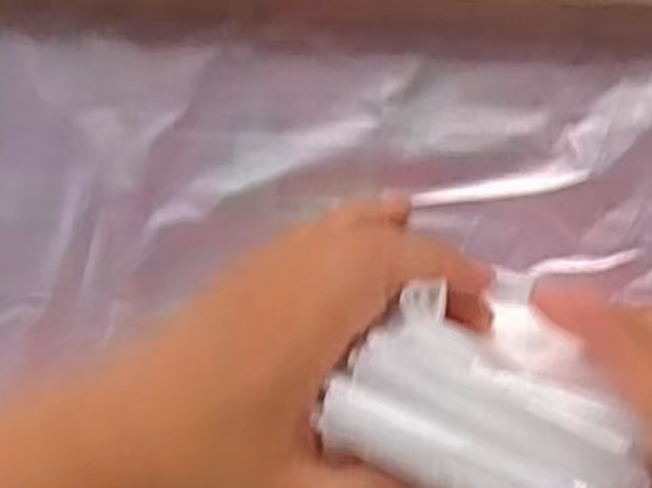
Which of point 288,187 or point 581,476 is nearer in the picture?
point 581,476

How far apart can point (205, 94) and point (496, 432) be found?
6.17 inches

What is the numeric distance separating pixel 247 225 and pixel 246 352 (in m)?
0.07

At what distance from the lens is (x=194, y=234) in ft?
1.15

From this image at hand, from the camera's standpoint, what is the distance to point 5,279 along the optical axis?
0.36m

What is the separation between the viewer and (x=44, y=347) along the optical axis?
0.36 metres

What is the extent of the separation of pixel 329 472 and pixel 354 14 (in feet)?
0.50

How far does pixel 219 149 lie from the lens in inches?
13.70

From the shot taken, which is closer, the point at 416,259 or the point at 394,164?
the point at 416,259

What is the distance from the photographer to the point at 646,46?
1.071 ft

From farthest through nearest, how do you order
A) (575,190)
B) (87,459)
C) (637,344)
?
(575,190) → (87,459) → (637,344)

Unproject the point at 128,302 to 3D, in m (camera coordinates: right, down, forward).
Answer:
(-0.069, 0.020, 0.354)

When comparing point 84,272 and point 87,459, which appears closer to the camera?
point 87,459

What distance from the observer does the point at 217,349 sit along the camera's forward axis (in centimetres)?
28.6

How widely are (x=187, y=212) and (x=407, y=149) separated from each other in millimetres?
81

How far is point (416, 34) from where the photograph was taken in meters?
0.33

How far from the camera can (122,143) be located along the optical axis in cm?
34.9

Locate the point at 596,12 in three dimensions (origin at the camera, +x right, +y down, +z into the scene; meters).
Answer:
(0.095, -0.081, 0.329)

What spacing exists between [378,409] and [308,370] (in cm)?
2.3

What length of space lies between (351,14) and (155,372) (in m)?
0.14

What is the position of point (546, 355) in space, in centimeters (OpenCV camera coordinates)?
(6.9, 3.4, 30.0)

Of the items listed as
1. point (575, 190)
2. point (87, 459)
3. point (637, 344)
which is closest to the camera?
point (637, 344)

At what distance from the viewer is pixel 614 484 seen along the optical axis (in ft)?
0.89
